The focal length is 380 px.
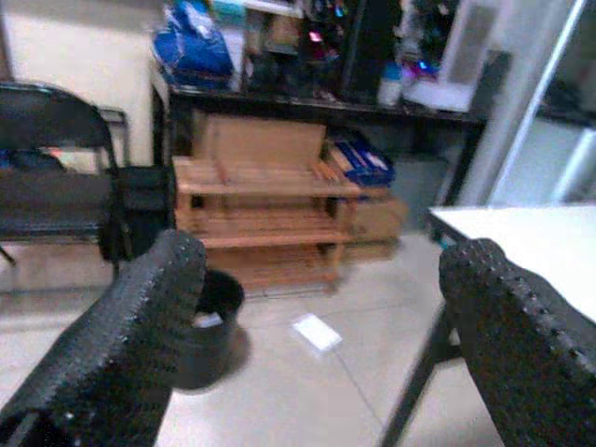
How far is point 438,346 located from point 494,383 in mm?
572

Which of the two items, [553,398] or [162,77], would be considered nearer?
[553,398]

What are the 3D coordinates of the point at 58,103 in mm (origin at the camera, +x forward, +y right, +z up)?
(852, -537, 253)

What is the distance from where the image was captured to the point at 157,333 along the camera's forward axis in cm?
7.1

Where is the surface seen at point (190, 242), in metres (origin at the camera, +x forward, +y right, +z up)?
(0.098, -0.027, -0.007)

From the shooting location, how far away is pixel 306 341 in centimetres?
123.6

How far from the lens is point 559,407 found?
0.198 feet

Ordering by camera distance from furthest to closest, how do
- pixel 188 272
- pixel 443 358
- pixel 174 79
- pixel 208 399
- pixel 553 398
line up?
pixel 174 79 → pixel 208 399 → pixel 443 358 → pixel 188 272 → pixel 553 398

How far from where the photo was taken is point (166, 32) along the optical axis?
4.675 feet

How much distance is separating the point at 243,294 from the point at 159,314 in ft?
3.114

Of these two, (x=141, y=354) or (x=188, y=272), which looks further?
(x=188, y=272)

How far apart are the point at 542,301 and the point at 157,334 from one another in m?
0.072

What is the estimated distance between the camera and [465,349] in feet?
0.295

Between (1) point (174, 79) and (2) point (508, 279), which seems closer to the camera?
(2) point (508, 279)

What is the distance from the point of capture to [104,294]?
7.1 cm

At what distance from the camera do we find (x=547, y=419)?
0.063 meters

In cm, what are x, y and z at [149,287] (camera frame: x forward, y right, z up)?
(7.2, -2.8, -1.4)

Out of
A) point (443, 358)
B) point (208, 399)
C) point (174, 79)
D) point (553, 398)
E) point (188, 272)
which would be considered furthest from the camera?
point (174, 79)

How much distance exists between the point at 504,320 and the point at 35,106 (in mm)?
1030

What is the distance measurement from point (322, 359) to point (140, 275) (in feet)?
3.916

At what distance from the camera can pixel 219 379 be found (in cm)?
106.6

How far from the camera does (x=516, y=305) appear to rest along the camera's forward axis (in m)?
0.070

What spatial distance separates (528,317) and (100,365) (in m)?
0.072
